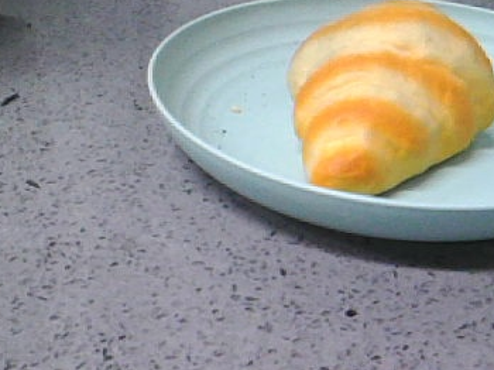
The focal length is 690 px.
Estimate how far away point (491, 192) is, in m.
0.260
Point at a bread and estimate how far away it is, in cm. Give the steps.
Position in the image: (393, 84)
Edges: (299, 136), (480, 46)
Span in the image = √((480 - 299)² + (136 - 46)²) = 202 px
True span ≈ 7.6 cm
Depth = focal length · true span / span in the image = 690 · 7.6 / 202 = 26.0 cm
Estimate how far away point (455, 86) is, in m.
0.257
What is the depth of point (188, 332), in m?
0.196
